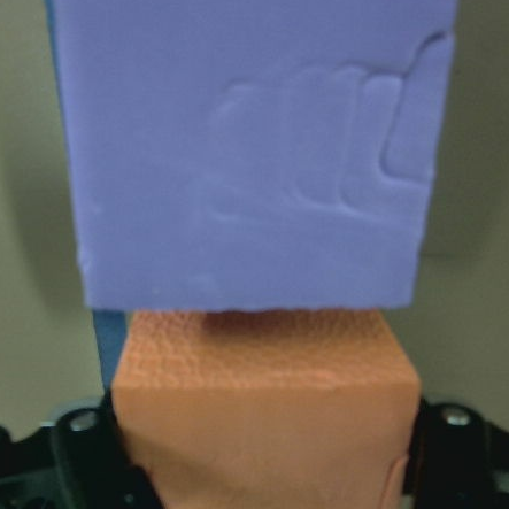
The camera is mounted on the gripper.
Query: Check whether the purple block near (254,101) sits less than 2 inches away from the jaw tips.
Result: no
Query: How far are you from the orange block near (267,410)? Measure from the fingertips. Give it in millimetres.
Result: 54
